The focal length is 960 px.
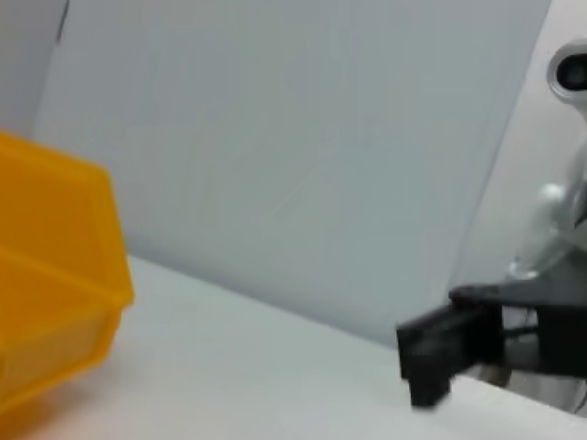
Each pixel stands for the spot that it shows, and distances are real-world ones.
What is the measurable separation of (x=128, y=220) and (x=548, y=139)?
1.697 metres

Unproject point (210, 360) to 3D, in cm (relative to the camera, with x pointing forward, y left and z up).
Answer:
(63.6, 5.5, -9.4)

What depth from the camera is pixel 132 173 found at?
0.861 meters

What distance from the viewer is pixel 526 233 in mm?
2400

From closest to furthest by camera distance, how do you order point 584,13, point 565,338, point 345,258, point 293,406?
point 565,338
point 293,406
point 345,258
point 584,13

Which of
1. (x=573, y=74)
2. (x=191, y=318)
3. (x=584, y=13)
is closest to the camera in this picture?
(x=573, y=74)

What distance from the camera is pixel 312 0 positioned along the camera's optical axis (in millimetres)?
809

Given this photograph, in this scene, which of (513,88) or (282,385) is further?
(513,88)

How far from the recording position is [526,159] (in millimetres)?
2392

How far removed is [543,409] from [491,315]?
0.373 metres

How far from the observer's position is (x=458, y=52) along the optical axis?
0.791 meters

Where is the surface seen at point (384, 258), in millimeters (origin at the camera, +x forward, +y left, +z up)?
(823, -77, -33)

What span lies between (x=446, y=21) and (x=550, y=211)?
1.608 m

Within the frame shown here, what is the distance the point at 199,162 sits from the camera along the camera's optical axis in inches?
33.34

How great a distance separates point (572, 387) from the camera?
1.870 meters

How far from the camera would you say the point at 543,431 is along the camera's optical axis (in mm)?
716

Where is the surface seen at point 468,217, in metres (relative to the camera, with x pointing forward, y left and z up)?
(0.804, -0.142, 0.002)

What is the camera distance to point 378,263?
32.45 inches

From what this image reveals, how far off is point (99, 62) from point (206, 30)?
0.104 metres

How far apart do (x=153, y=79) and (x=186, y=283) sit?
18.6 cm

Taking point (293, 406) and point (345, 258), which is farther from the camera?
point (345, 258)

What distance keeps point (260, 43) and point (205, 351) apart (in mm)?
297
